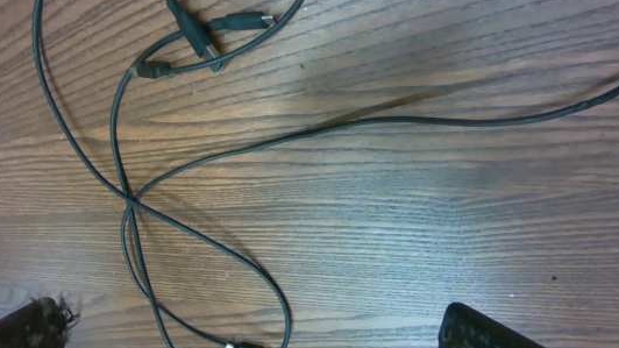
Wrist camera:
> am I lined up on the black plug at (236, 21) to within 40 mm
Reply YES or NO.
NO
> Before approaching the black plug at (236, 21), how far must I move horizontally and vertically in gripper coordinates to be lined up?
left by 14 mm, up by 65 mm
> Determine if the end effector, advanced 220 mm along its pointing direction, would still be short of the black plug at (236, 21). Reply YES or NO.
NO
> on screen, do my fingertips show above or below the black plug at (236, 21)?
below
